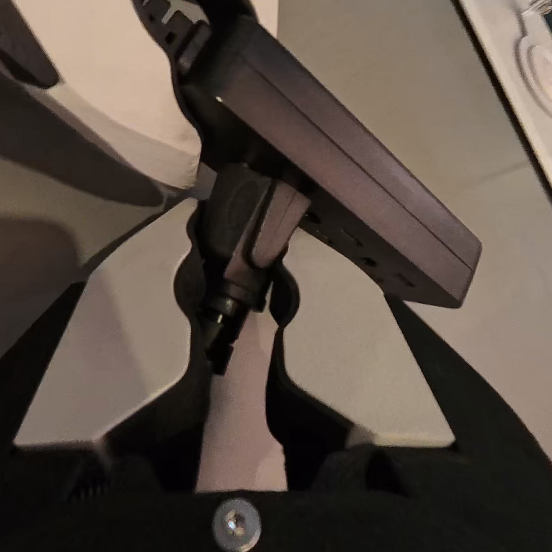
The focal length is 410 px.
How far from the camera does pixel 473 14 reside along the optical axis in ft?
1.131

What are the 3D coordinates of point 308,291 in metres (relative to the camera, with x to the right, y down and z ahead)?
(0.007, 0.003, 0.096)

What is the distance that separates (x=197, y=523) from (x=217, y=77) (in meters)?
0.084

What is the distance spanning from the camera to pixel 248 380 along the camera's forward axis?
0.161 m

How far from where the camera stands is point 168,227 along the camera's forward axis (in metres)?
0.113

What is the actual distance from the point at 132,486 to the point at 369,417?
0.124 ft

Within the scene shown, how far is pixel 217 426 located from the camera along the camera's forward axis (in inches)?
5.94

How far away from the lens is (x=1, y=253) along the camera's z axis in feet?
0.394

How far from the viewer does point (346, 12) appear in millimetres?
252

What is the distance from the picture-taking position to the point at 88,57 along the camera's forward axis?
0.231ft

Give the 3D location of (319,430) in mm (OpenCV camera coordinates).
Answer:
(7, 25, 72)

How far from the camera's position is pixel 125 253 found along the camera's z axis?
0.103m

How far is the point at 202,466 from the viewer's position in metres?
0.145

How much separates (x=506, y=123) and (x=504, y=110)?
16 millimetres

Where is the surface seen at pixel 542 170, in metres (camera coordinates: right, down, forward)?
(0.222, -0.091, 0.360)
